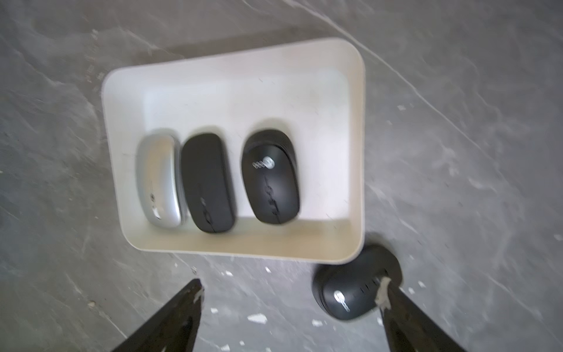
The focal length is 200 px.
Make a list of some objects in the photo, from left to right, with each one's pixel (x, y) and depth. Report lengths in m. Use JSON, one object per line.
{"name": "silver computer mouse", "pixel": [159, 183], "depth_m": 0.242}
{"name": "black computer mouse", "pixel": [206, 183], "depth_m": 0.227}
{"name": "black computer mouse", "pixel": [269, 165], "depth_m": 0.200}
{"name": "white plastic tray", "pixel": [313, 92], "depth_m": 0.212}
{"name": "black computer mouse", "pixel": [348, 291], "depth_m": 0.204}

